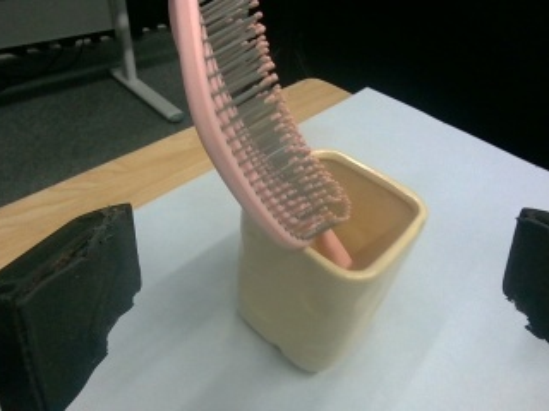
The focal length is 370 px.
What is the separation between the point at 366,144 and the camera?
44.4cm

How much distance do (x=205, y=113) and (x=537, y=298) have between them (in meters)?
0.093

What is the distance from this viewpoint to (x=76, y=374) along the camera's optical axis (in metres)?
0.066

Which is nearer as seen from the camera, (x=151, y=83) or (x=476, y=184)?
(x=476, y=184)

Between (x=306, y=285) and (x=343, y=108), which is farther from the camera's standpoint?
(x=343, y=108)

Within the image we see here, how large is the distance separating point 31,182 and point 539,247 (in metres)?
1.429

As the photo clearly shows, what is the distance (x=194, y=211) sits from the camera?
1.097 ft

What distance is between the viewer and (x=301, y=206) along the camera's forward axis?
15.8 cm

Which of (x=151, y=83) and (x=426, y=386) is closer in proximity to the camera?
(x=426, y=386)

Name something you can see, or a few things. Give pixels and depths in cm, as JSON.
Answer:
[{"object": "pink hairbrush", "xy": [254, 120], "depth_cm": 12.9}, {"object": "cream square cup", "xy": [326, 278], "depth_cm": 17.0}]

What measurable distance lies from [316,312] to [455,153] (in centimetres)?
35.0

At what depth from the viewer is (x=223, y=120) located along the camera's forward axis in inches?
4.50

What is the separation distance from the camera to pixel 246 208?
0.132m

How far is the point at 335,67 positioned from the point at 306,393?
126.4cm

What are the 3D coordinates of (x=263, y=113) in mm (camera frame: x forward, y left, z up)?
(130, 4, 32)

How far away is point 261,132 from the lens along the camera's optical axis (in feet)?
0.434

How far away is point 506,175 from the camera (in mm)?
428

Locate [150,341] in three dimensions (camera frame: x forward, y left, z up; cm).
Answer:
(24.6, 8.1, -8.9)
